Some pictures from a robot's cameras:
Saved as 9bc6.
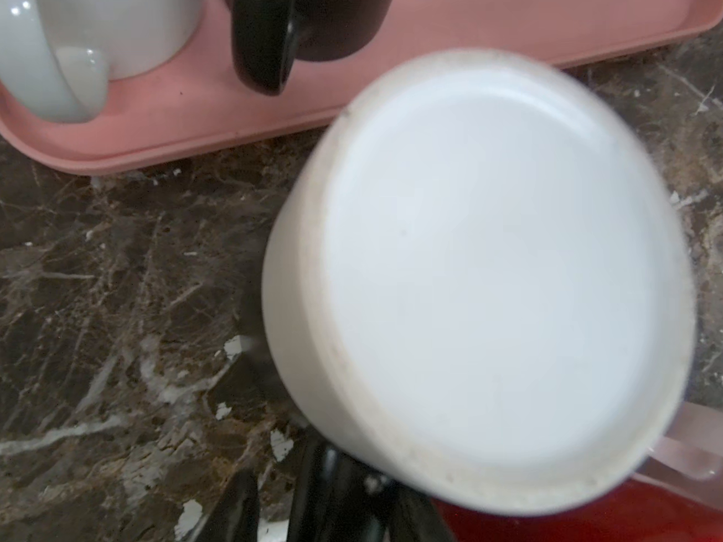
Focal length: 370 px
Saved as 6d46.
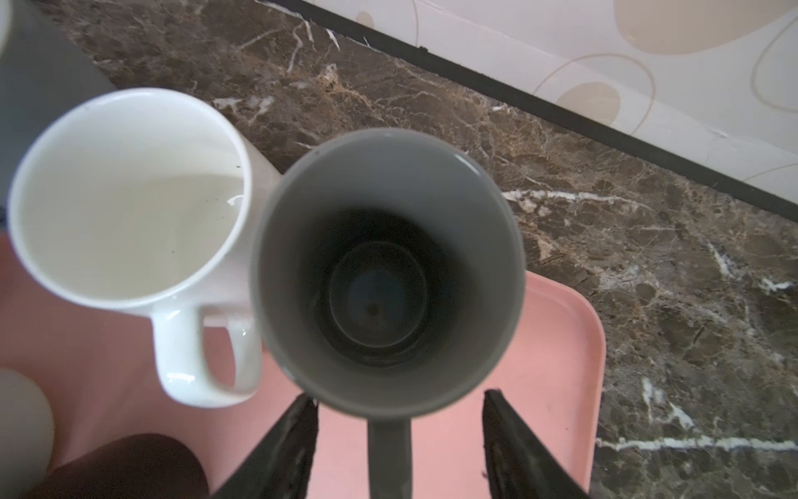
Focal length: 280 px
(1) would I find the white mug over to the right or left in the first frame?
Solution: Right.
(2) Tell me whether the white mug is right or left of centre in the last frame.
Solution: Left.
